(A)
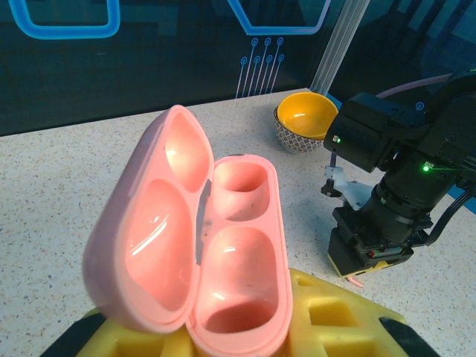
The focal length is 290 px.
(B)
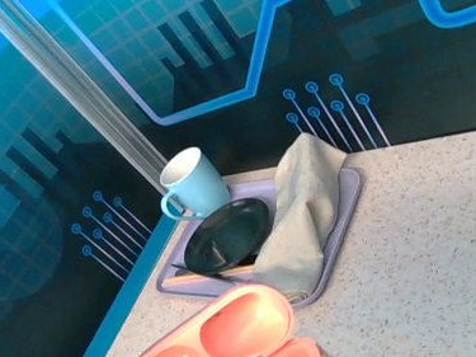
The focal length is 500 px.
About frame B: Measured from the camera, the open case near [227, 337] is 147 millimetres away.
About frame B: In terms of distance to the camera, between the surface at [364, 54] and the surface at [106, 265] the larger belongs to the surface at [106, 265].
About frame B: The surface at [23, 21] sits 782 millimetres from the camera.
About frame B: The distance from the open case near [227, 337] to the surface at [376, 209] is 528 millimetres.
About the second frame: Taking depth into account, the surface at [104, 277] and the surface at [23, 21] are 452 millimetres apart.
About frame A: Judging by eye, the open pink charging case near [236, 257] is 67 millimetres from the camera.
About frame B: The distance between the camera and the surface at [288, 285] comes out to 591 millimetres.
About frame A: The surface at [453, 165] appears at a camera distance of 244 millimetres.
